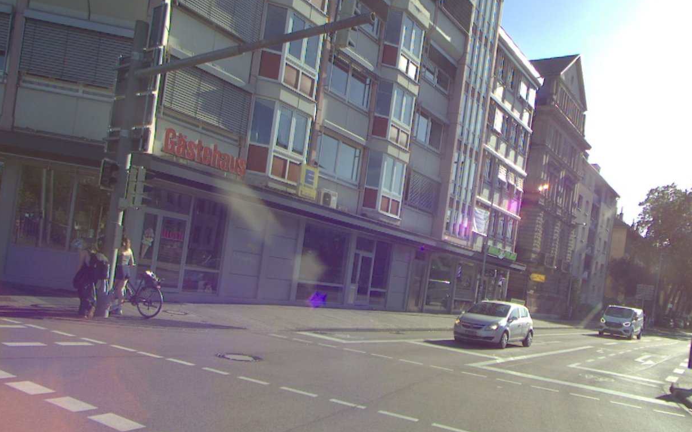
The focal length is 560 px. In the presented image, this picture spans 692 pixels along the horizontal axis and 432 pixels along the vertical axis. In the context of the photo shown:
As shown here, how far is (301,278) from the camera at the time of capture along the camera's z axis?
74.5 feet

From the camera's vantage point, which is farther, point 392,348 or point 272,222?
point 272,222

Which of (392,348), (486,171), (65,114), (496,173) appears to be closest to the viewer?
(392,348)

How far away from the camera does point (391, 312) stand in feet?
83.7

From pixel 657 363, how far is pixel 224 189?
15.8m

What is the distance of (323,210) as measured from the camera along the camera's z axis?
20256mm

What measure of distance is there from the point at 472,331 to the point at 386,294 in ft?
30.3

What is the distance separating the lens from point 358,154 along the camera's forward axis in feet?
79.6

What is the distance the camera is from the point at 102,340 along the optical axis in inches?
363

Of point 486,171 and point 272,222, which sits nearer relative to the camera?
point 272,222

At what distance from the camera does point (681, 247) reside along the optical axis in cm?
6898

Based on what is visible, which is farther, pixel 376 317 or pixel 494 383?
pixel 376 317

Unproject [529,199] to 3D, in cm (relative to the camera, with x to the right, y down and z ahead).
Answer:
(1437, -119, 4325)

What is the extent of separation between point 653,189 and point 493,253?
53.6 m

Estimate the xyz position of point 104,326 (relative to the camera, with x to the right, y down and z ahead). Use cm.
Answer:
(-465, 206, 1083)

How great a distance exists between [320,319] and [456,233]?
14061mm

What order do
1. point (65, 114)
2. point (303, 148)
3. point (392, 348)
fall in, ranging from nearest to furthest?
point (392, 348) → point (65, 114) → point (303, 148)

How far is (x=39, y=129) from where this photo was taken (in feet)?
49.5

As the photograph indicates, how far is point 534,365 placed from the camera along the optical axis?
45.3ft

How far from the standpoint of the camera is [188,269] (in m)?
17.1

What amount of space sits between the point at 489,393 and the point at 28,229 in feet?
66.1

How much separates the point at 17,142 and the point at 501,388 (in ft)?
41.9

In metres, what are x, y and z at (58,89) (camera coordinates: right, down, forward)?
(-7.47, -3.12, 15.34)
